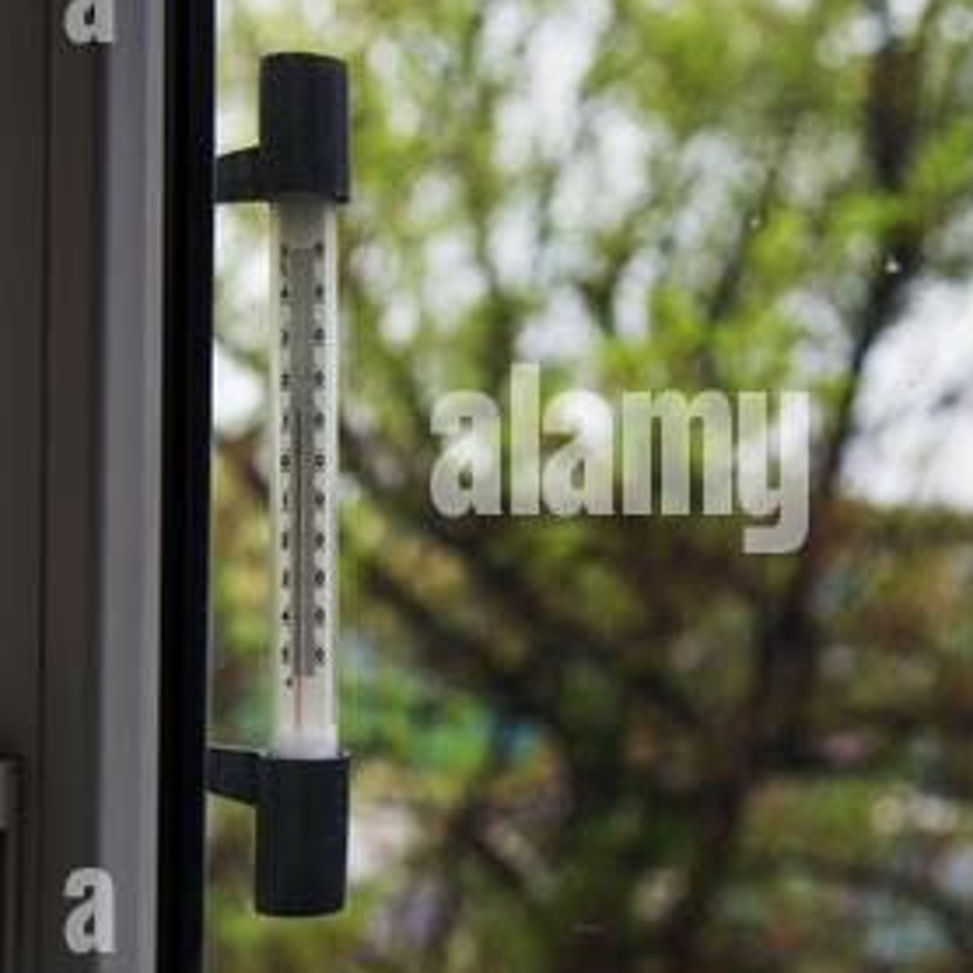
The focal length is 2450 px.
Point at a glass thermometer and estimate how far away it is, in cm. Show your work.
Pixel: (306, 477)
Endpoints: (306, 197), (306, 757)
Span in pixels = 757 - 197 = 560 px
Real span: about 14.3 cm
Depth = focal length * real span / span in pixels = 2450 * 14.3 / 560 = 62.6 cm
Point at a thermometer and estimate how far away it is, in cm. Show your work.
Pixel: (299, 488)
Endpoints: (299, 54), (299, 915)
Span in pixels = 915 - 54 = 861 px
Real span: about 22.0 cm
Depth = focal length * real span / span in pixels = 2450 * 22.0 / 861 = 62.6 cm
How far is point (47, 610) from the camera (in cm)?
61.5
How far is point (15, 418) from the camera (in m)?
0.61
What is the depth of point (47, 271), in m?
0.61
